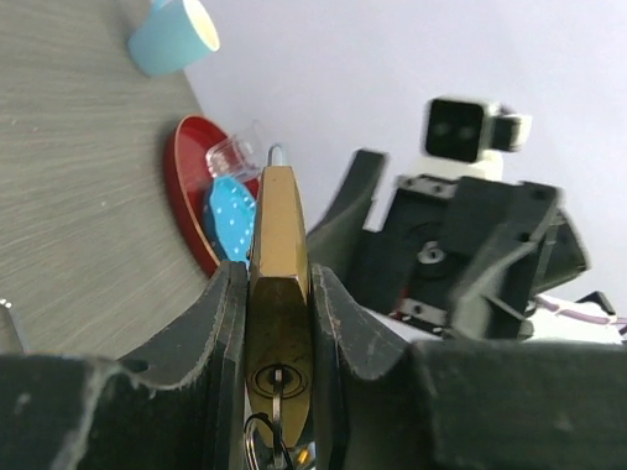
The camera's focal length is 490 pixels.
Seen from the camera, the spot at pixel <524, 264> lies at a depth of 0.27 m.
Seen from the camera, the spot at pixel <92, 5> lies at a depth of 0.59 m.
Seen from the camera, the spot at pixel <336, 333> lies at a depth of 0.09 m.
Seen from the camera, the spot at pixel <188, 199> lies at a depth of 0.57 m.
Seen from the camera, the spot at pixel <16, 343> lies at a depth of 0.32 m.
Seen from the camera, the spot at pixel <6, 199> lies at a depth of 0.35 m.
